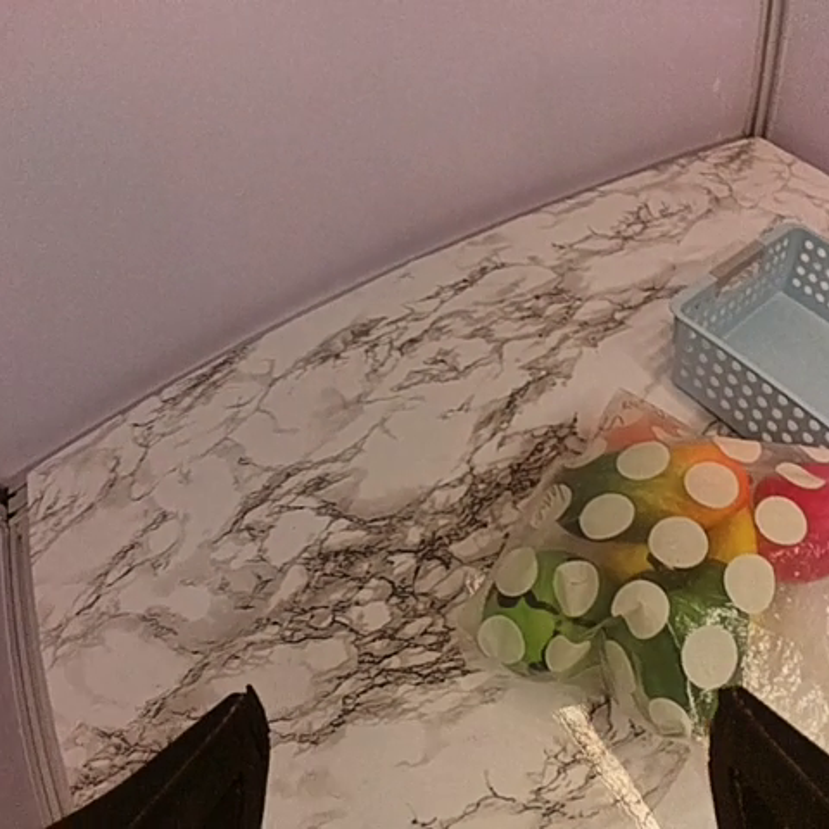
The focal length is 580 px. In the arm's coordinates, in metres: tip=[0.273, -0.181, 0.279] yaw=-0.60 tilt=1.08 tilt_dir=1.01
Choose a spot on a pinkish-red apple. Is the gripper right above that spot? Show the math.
Pinkish-red apple: at (816, 520)
Where the gripper would land: (528, 785)
Error right in the image ≈ 0.162 m
Error up in the image ≈ 0.109 m
Image right, in the arm's axes = (cos(yaw), sin(yaw)) = (cos(-0.60), sin(-0.60)) = (0.825, -0.565)
Image up, in the arm's axes = (-sin(yaw), cos(yaw)) = (0.565, 0.825)
Move = error right × image right + error up × image up = 0.162 × (0.825, -0.565) + 0.109 × (0.565, 0.825) = (0.195, -0.002) m
Goal = tip + move = (0.273, -0.181) + (0.195, -0.002) = (0.468, -0.183) m
Distance to move = √(0.195² + (-0.002)²) = 0.195 m
Lined up (within 0.02 m)? 0.195 ≥ 0.02, so no
